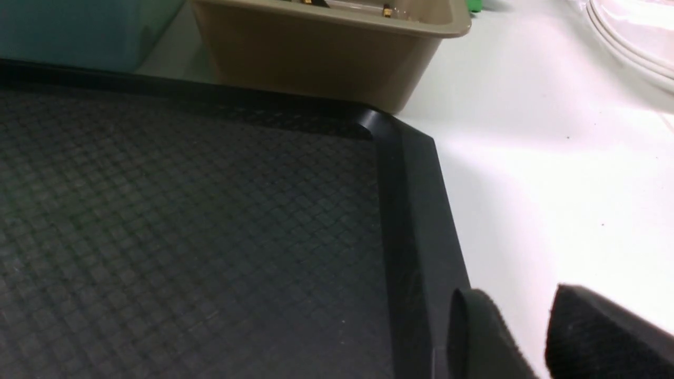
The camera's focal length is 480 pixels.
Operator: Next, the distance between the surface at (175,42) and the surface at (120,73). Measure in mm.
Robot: Looks like 91 mm.
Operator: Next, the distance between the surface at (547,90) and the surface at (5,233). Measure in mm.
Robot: Looks like 484 mm.
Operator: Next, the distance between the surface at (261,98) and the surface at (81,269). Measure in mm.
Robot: Looks like 193 mm.
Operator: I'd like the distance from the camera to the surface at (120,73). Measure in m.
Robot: About 0.377 m from the camera.
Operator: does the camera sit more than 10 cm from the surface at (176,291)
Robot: Yes
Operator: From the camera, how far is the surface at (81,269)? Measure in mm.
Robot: Estimated at 250 mm.
